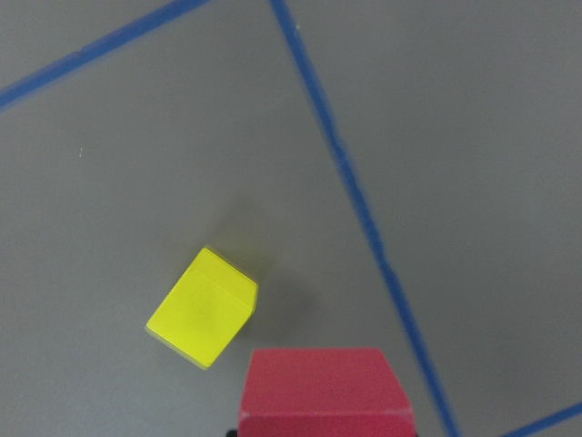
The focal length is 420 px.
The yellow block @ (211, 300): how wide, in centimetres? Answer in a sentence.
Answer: To grasp the yellow block @ (211, 300), the gripper must open about 4.8 cm.
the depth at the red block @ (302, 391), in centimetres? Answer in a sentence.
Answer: The range from the camera to the red block @ (302, 391) is 12.4 cm.
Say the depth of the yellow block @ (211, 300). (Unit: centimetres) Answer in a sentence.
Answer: The distance from the camera to the yellow block @ (211, 300) is 26.3 cm.
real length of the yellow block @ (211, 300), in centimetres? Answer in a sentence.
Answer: Measured end to end, the yellow block @ (211, 300) is approximately 7.0 cm.
